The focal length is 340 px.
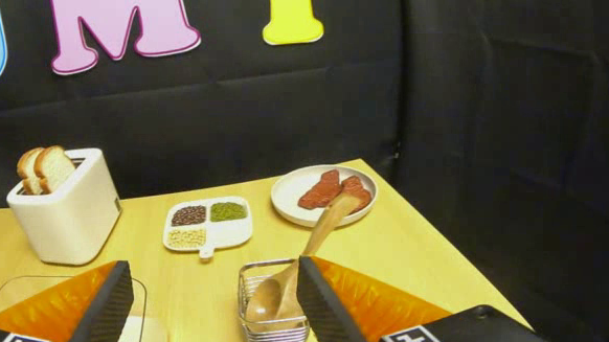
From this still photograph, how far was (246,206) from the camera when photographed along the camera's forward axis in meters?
0.625

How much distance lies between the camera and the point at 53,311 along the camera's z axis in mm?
81

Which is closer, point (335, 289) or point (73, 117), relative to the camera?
point (335, 289)

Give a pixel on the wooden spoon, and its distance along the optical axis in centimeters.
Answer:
(328, 224), 33.8 centimeters

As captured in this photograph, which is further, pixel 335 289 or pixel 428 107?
pixel 428 107

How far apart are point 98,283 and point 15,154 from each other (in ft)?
2.592

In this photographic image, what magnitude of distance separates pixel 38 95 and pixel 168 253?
516 mm

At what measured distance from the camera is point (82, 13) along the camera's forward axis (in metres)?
0.531

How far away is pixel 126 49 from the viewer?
614mm

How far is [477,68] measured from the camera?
2.705 ft

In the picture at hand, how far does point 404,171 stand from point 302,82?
0.498 m

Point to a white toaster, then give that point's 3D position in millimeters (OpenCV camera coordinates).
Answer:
[64,203], at (-351, 71, 409)

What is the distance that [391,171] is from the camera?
3.606 ft

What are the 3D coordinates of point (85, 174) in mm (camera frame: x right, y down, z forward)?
(-361, 18, 475)

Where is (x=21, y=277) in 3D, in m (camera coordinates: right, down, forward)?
(-0.451, 0.241, 0.396)

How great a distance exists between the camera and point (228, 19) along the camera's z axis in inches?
26.96

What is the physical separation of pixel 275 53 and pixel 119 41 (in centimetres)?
37.5

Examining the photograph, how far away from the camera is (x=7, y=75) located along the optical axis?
50.9cm

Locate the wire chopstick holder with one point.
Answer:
(270,324)

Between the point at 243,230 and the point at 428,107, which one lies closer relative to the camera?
the point at 243,230
